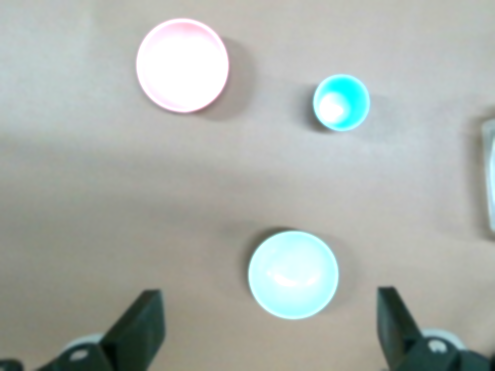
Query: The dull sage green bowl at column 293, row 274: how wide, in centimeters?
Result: 14.1 centimetres.
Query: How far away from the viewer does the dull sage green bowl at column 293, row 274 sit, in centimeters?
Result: 59.6 centimetres.
